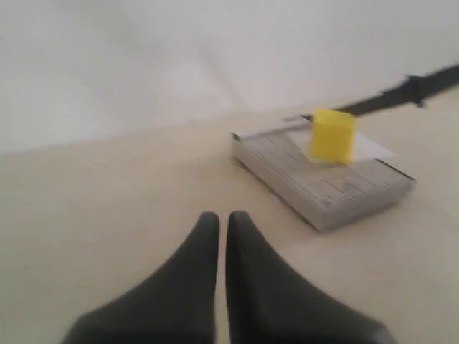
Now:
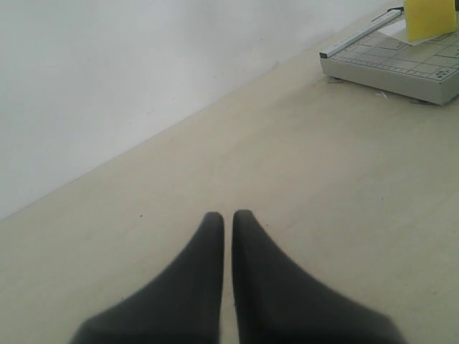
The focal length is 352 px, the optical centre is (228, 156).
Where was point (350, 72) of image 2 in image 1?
[254, 164]
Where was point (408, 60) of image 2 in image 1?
[304, 176]
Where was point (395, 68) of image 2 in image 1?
[292, 180]
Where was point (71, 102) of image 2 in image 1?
out of view
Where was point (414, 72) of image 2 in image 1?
[306, 192]
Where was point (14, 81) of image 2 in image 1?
out of view
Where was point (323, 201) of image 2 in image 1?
hidden
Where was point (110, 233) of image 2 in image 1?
out of view
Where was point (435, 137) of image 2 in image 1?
[307, 263]
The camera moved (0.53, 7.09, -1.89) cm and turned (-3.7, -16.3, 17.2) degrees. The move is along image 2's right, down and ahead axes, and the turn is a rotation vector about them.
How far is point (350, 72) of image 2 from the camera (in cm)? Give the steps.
In image 1: (254, 164)
Lens distortion: small
Without the rotation = (254, 164) rotated by (3.7, 16.3, -17.2) degrees = (356, 117)
Parallax in y = 117 − 72 = 45 px
Pixels from centre = 117 − 156 = -39 px
Depth = (focal length × move down − pixels from centre × move ahead) ÷ parallax = (352 × 7.09 − (-39) × (-1.89)) ÷ 45 = (2495.68 − 73.71) ÷ 45 = 2421.97 ÷ 45 = 53.8 cm
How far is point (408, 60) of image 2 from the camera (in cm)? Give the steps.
In image 1: (304, 176)
Lens distortion: small
Without the rotation = (304, 176) rotated by (3.7, 16.3, -17.2) degrees = (417, 112)
Parallax in y = 112 − 60 = 52 px
Pixels from centre = 112 − 156 = -44 px
Depth = (focal length × move down − pixels from centre × move ahead) ÷ parallax = (352 × 7.09 − (-44) × (-1.89)) ÷ 52 = (2495.68 − 83.16) ÷ 52 = 2412.52 ÷ 52 = 46.4 cm
